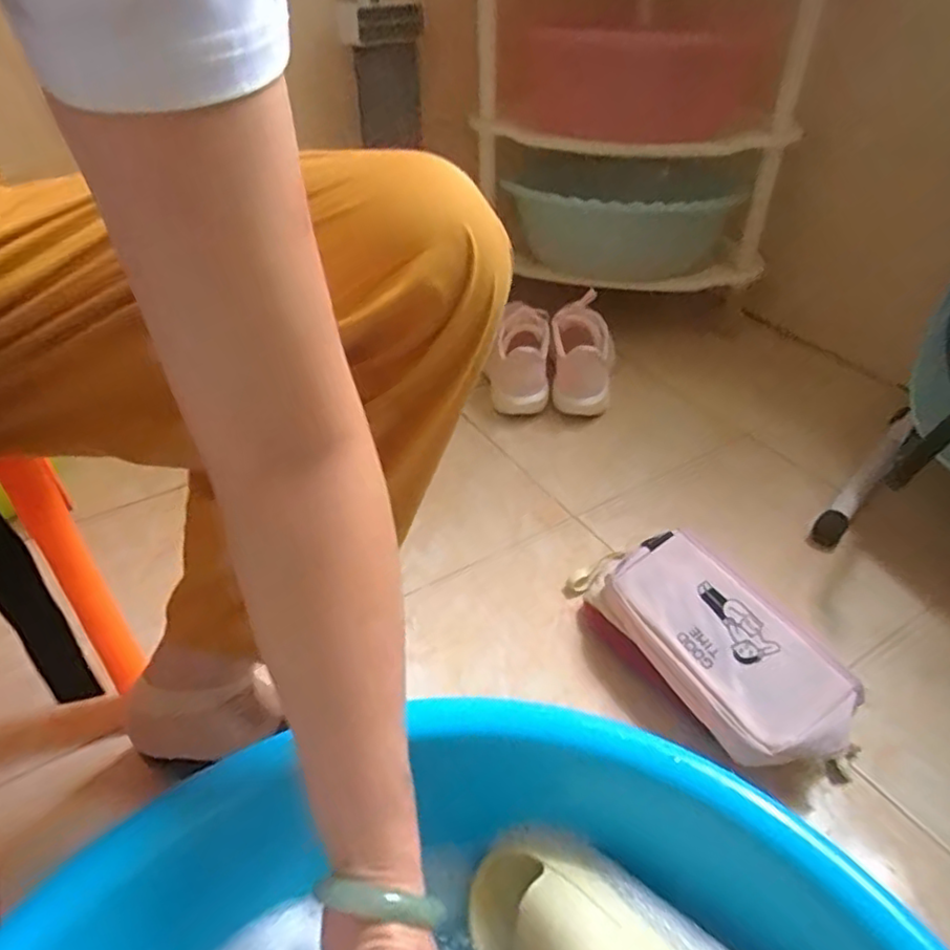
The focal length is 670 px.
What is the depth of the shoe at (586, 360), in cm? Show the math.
Edges: (591, 288), (593, 417)
Actual size across the line of sight ≈ 17.7 cm
Size in the image = √((593 - 591)² + (417 - 288)²) = 129 px
Distance from the camera = focal length · actual size / size in the image = 670 · 17.7 / 129 = 91.9 cm
